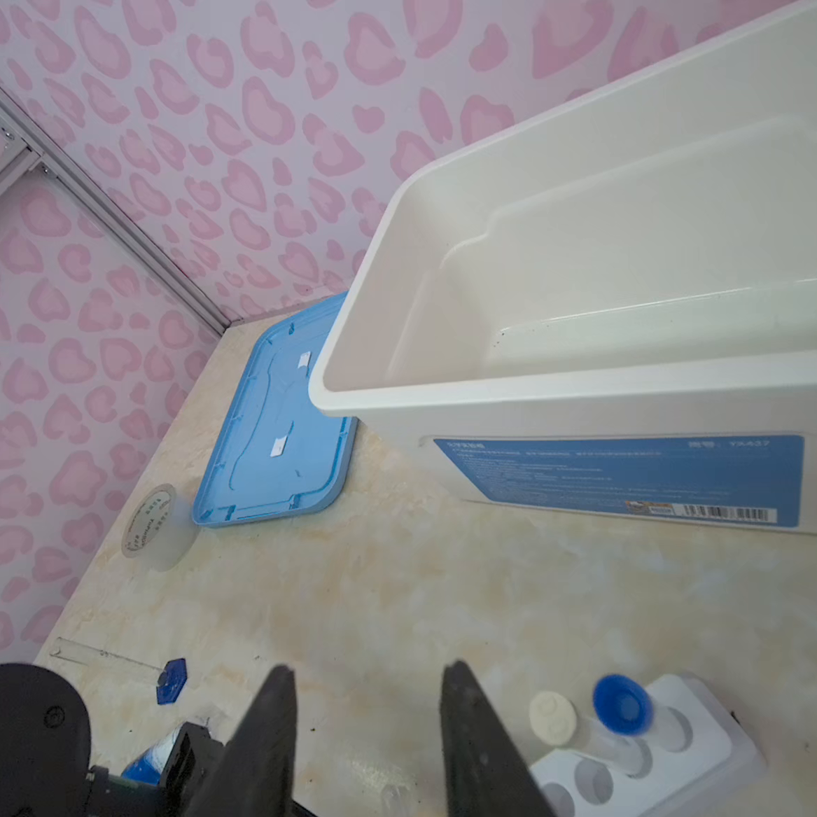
Checking: how far is the rack at (x=663, y=750) from my camera right now in cm? Answer in a sentence.
Seen from the camera, the rack at (x=663, y=750) lies at a depth of 21.7 cm.

Work out how far the white-capped tube at (x=553, y=716) is from the camera's viewpoint. Report lengths in cm. Answer in a sentence.
The white-capped tube at (x=553, y=716) is at a depth of 15.2 cm.

Calculate the tool-frame translation, excluding approach, that aligns the gripper with the white-capped tube at (x=553, y=716). Report lengths in cm. Answer in a sentence.
Depth aside, aligning with the white-capped tube at (x=553, y=716) needs a move of 6.3 cm right and 6.1 cm down.

Is the rack at (x=663, y=750) leftward or rightward of the gripper? Answer in a sentence.
Relative to the end effector, the rack at (x=663, y=750) falls on the right.

The rack at (x=663, y=750) - up or down from the gripper axis in the wrist image? Answer in a sentence.
To face the rack at (x=663, y=750) head-on, the arm should shift in its camera frame down.

